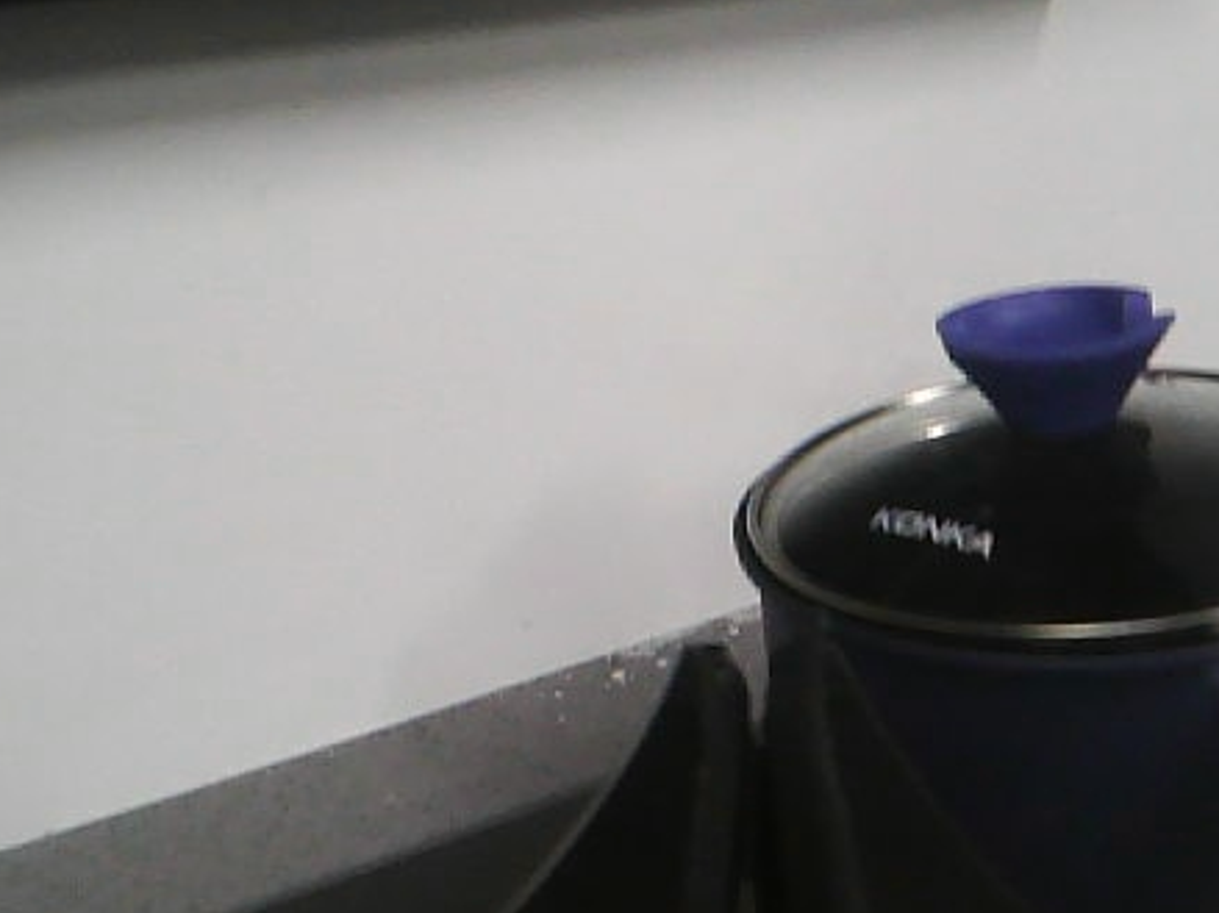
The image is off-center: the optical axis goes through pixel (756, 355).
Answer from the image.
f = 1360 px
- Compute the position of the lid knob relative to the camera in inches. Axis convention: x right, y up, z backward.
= (2.7, 0.0, -12.6)
